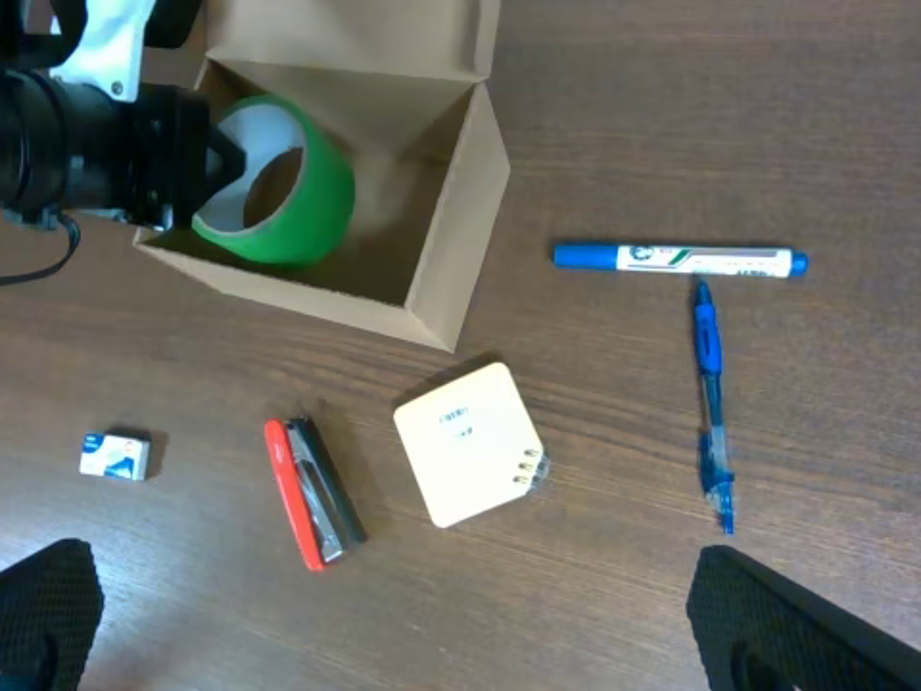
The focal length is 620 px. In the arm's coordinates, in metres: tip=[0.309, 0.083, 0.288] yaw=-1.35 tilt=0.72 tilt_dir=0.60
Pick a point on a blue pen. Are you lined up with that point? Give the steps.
Blue pen: at (716, 469)
Going straight down, the gripper lands at: (552, 514)
Error right in the picture ≈ 0.091 m
Error up in the picture ≈ 0.026 m
Picture right, in the arm's axes = (cos(yaw), sin(yaw)) = (cos(-1.35), sin(-1.35)) = (0.219, -0.976)
Picture up, in the arm's axes = (-sin(yaw), cos(yaw)) = (0.976, 0.219)
Move = error right · picture right + error up · picture up = 0.091 · (0.219, -0.976) + 0.026 · (0.976, 0.219) = (0.045, -0.083) m
Target = tip + move = (0.309, 0.083) + (0.045, -0.083) = (0.354, 0.000) m
Length of the move = √(0.045² + (-0.083)²) = 0.094 m
Lined up (within 0.02 m)? 0.094 ≥ 0.02, so no
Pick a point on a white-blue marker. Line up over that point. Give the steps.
White-blue marker: at (776, 262)
Going straight down, the gripper lands at: (552, 514)
Error right in the picture ≈ 0.131 m
Error up in the picture ≈ 0.140 m
Picture right, in the arm's axes = (cos(yaw), sin(yaw)) = (cos(-1.35), sin(-1.35)) = (0.219, -0.976)
Picture up, in the arm's axes = (-sin(yaw), cos(yaw)) = (0.976, 0.219)
Move = error right · picture right + error up · picture up = 0.131 · (0.219, -0.976) + 0.140 · (0.976, 0.219) = (0.165, -0.097) m
Target = tip + move = (0.309, 0.083) + (0.165, -0.097) = (0.474, -0.014) m
Length of the move = √(0.165² + (-0.097)²) = 0.191 m
Already lined up (within 0.02 m)? 0.191 ≥ 0.02, so no
